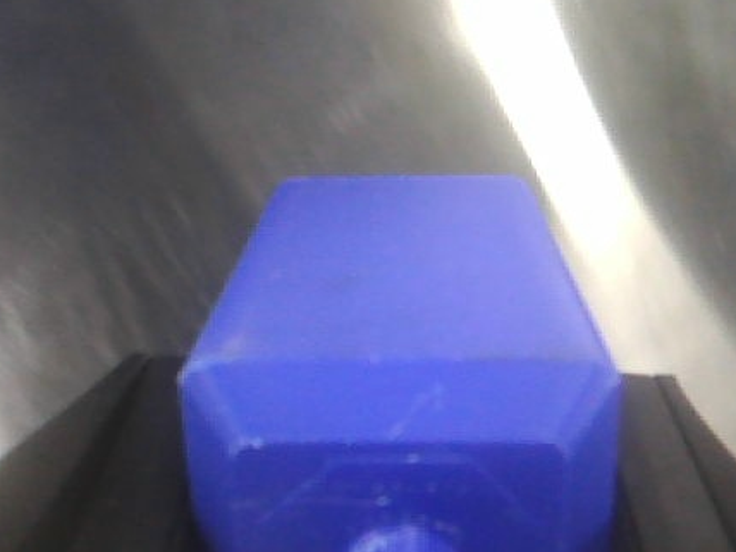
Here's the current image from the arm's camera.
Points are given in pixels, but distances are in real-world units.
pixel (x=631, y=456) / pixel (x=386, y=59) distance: 0.24 m
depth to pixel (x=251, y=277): 0.10 m
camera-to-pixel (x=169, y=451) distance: 0.09 m
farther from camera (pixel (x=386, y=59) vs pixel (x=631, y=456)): Pixel (x=386, y=59)
